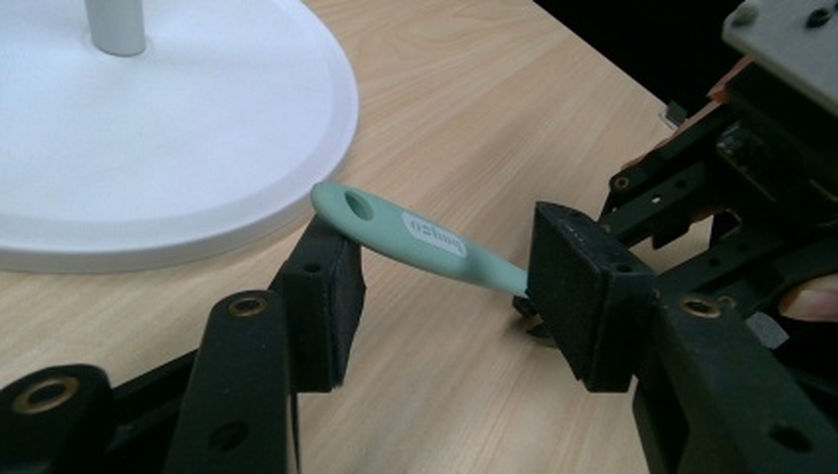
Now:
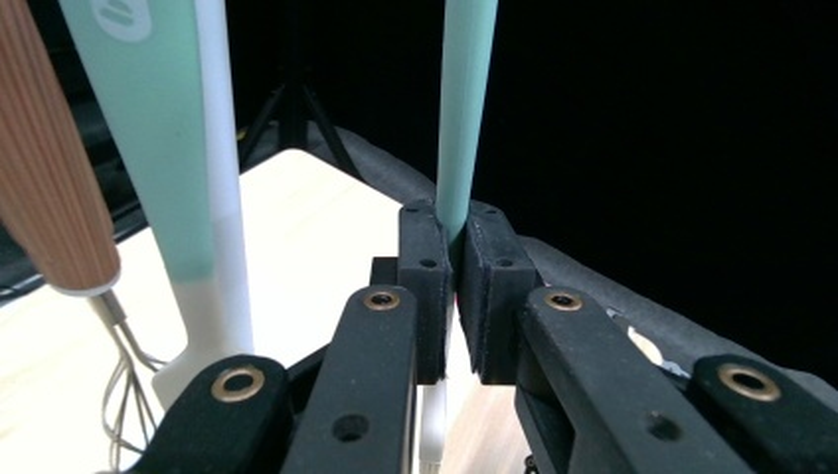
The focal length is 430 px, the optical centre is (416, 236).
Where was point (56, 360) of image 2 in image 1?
out of view
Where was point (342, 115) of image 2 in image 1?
out of view
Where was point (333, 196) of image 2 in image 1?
out of view
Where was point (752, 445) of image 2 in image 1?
on the gripper
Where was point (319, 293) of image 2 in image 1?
out of view
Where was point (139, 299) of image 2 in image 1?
out of view
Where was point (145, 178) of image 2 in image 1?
moved
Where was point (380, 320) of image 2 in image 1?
on the gripper
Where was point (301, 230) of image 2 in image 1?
out of view
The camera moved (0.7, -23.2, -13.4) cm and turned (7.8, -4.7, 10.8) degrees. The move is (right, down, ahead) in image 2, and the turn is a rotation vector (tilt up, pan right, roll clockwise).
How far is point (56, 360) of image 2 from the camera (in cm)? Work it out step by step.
Same point in image 1: out of view, so can't triangulate
Depth by eye ≈ 37.6 cm
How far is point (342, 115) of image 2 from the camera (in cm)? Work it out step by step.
Same point in image 1: out of view, so can't triangulate
Depth by eye ≈ 164.6 cm
